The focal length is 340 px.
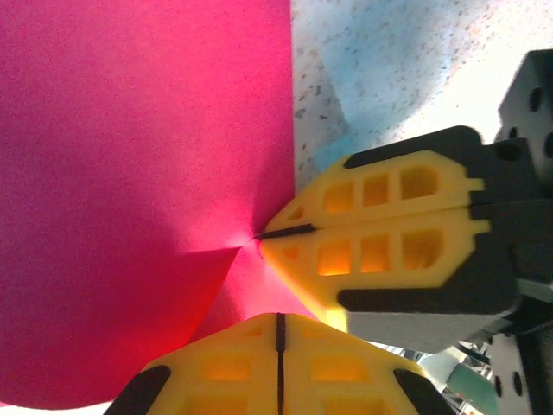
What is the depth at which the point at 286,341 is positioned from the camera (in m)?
0.072

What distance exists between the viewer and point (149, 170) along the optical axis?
0.079 meters

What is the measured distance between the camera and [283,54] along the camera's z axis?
0.092 m

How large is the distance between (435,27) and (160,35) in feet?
0.398

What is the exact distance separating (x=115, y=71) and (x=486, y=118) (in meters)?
0.246

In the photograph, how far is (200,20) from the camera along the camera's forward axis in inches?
2.88

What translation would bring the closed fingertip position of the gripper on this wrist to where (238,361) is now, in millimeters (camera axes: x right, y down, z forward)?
(-9, -2, -23)

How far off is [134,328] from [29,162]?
53mm

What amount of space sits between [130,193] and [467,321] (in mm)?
81

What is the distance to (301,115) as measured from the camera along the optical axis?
10.7 centimetres

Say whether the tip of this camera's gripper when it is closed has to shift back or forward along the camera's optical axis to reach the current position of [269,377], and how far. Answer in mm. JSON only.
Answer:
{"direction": "back", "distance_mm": 34}

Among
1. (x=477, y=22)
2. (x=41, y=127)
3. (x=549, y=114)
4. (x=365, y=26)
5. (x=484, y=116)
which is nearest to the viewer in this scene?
(x=41, y=127)

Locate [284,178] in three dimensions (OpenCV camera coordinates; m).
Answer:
(0.003, -0.009, 0.112)

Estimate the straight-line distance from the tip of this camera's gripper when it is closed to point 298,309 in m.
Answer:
0.045

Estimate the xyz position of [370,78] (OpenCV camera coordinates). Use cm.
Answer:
(3.5, -4.7, 12.4)

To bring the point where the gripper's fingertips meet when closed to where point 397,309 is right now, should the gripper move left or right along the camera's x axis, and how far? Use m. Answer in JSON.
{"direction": "right", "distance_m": 0.026}

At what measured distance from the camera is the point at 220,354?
0.227 feet

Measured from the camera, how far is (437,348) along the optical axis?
0.329ft

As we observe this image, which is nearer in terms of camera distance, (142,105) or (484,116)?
(142,105)

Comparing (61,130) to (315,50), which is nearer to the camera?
(61,130)

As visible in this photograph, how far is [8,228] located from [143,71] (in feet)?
0.134

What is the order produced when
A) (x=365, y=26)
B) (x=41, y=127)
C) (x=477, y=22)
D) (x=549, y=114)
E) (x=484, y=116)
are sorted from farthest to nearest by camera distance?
(x=484, y=116), (x=477, y=22), (x=365, y=26), (x=549, y=114), (x=41, y=127)

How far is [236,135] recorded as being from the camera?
92 mm

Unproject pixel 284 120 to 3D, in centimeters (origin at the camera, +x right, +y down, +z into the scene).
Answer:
(0.2, -2.6, 10.2)

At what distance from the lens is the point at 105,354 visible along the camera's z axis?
9.0 cm

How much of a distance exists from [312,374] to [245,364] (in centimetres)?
1.4

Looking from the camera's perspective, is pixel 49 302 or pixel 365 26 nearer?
pixel 49 302
